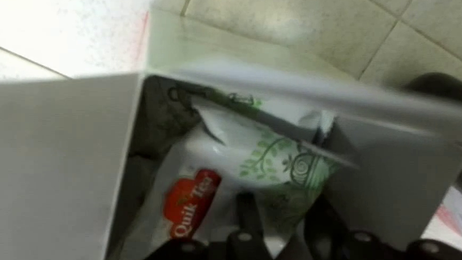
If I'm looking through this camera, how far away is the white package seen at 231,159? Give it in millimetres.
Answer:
155 mm
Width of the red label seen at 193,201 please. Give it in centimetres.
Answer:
1.8 cm
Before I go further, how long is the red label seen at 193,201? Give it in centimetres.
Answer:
2.9 cm
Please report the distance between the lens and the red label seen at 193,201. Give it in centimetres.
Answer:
15.2 cm
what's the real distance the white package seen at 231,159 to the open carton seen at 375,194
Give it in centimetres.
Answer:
6.0 cm
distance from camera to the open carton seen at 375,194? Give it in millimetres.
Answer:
158 mm
